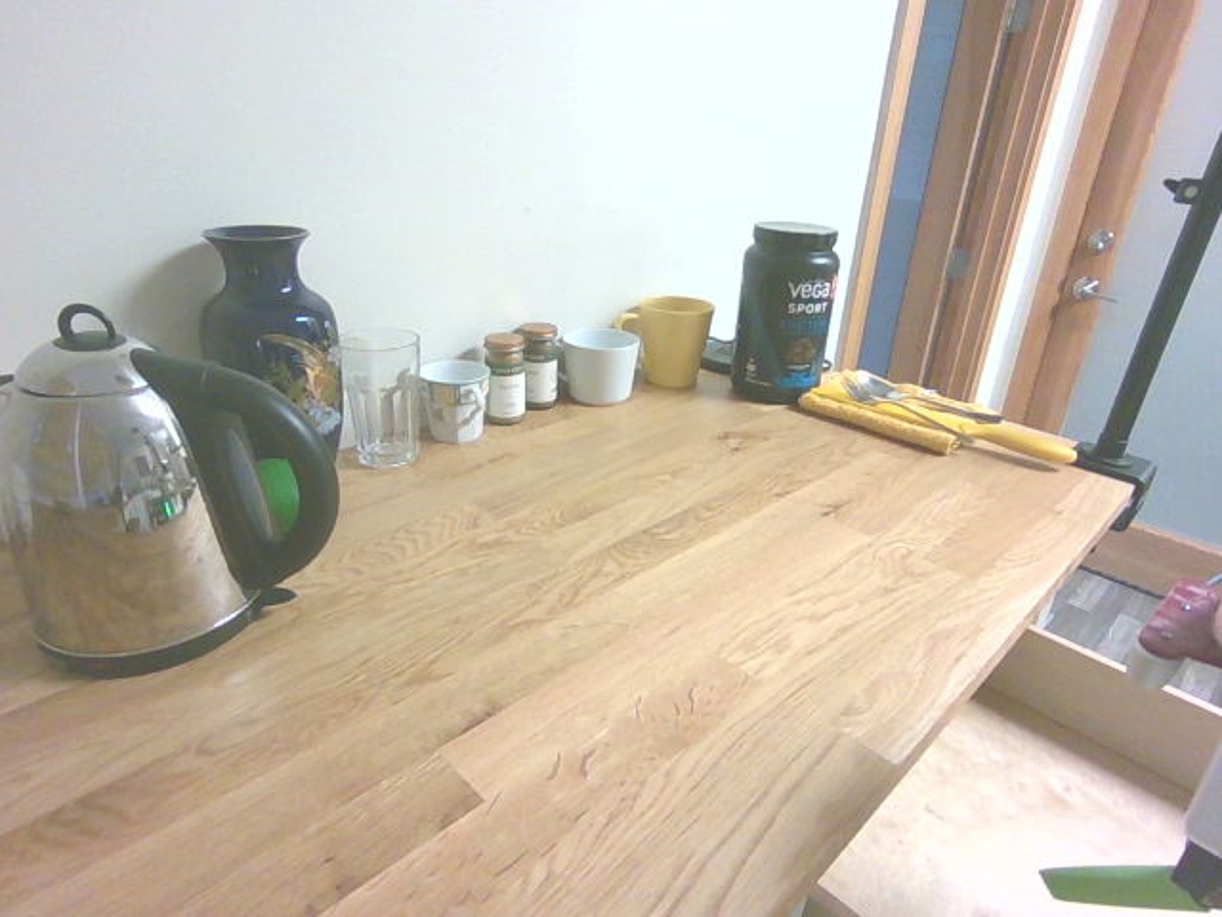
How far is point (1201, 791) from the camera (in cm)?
37.4
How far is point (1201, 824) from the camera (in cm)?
37.5
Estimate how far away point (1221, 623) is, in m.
0.419
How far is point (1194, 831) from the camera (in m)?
0.378
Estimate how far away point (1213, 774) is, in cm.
37.0
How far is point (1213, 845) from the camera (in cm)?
37.3
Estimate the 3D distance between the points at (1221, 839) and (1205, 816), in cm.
1.2
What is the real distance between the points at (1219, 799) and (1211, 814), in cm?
1.0
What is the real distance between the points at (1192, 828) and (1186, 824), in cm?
0.3
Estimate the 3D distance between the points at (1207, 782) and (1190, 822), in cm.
2.5
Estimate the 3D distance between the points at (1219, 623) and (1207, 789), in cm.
9.9
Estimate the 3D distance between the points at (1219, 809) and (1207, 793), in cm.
0.8
